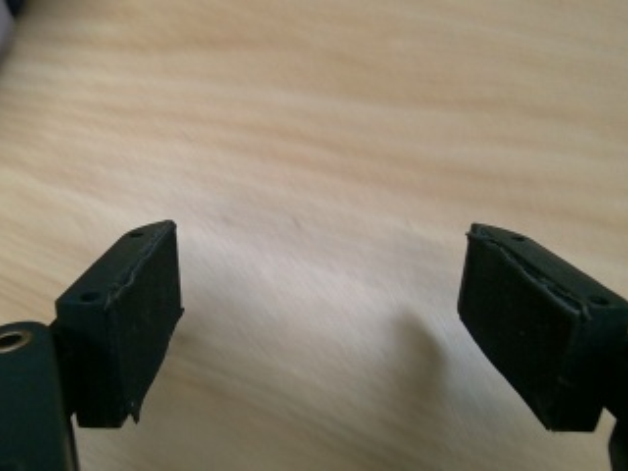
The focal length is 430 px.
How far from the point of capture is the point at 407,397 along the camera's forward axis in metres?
0.106

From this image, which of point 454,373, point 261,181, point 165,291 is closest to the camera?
point 165,291

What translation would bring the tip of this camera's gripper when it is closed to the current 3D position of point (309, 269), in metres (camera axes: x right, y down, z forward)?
(-0.003, 0.003, 0.007)

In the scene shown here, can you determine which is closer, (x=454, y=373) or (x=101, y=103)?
(x=454, y=373)

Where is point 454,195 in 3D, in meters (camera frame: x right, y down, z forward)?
(0.044, -0.013, 0.137)

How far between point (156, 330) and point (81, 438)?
0.039 meters

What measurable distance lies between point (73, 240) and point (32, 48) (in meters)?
0.085

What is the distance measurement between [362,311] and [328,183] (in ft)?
0.137

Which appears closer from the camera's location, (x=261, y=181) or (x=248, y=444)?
(x=248, y=444)

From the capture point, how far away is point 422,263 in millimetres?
124

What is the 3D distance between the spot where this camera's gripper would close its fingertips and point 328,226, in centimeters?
1.7

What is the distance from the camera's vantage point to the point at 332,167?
13.7 cm

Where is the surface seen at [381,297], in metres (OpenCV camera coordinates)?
(0.018, 0.017, 0.118)

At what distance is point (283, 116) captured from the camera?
145 millimetres

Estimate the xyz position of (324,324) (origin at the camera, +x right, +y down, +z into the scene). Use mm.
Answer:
(3, 23, 112)

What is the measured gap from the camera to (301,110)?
5.79 inches

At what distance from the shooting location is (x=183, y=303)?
11.1 centimetres

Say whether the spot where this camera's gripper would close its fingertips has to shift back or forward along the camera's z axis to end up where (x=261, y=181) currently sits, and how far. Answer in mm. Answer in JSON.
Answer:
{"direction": "forward", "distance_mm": 19}

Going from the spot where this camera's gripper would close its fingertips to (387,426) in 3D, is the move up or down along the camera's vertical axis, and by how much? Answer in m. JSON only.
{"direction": "down", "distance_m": 0.039}

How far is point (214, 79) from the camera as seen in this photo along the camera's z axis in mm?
150

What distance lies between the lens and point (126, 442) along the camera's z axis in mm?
94

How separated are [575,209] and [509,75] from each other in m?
0.060

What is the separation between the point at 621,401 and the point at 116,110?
0.148 meters

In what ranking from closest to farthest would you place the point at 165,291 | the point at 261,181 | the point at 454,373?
1. the point at 165,291
2. the point at 454,373
3. the point at 261,181

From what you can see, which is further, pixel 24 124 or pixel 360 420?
pixel 24 124

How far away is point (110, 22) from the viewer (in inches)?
6.23
